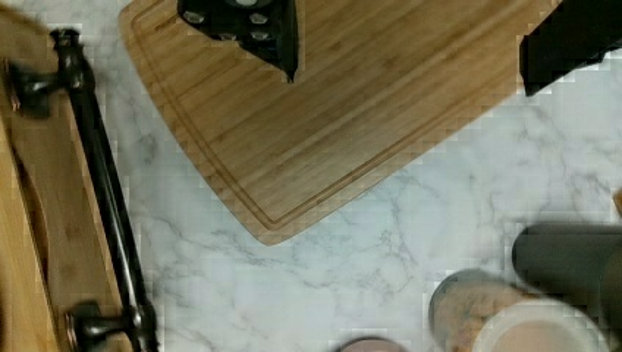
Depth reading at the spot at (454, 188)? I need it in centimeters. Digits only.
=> 47.4
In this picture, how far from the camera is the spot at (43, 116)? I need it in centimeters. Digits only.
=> 41.5
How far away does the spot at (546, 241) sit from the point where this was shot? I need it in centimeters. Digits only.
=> 42.1
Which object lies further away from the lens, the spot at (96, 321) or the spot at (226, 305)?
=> spot at (226, 305)
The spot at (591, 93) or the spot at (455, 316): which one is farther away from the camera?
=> spot at (591, 93)
